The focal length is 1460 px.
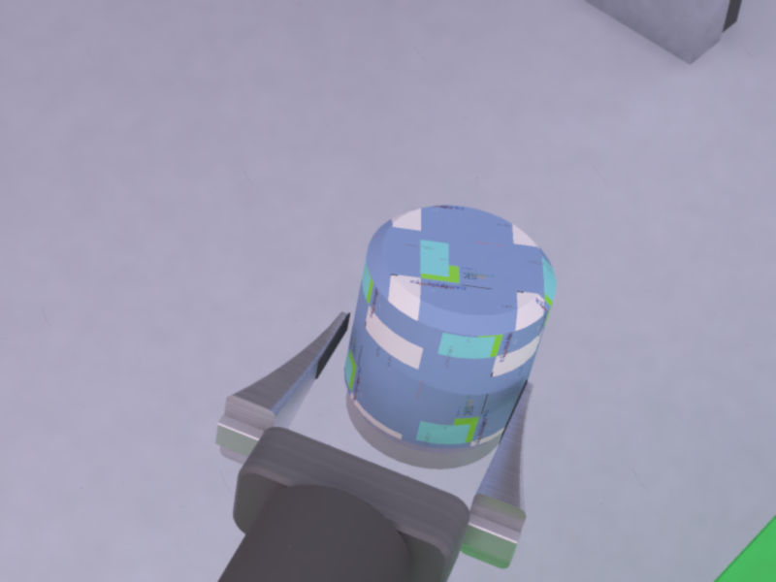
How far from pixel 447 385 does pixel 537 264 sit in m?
0.07

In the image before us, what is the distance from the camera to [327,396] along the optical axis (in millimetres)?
1869

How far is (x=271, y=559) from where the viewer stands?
0.53 m

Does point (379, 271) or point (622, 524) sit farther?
point (622, 524)

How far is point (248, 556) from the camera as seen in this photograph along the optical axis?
53.2 cm

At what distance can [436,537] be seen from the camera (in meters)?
0.56

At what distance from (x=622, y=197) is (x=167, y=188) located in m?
0.65

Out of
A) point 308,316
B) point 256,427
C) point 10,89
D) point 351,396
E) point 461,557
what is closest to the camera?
point 256,427

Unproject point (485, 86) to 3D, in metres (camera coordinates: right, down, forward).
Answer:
(0.148, -0.309, 2.214)

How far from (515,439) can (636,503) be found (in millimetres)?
1200

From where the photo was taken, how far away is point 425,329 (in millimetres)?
612

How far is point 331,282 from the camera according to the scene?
1.98m

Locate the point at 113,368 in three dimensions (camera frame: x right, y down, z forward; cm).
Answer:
(-35.6, 10.0, 189.5)

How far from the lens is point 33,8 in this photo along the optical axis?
2.32 meters

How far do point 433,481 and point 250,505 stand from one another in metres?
1.23

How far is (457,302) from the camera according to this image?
0.61 meters

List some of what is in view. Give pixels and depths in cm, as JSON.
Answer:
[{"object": "jar", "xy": [444, 334], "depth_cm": 61.0}]

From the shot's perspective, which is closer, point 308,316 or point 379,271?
point 379,271
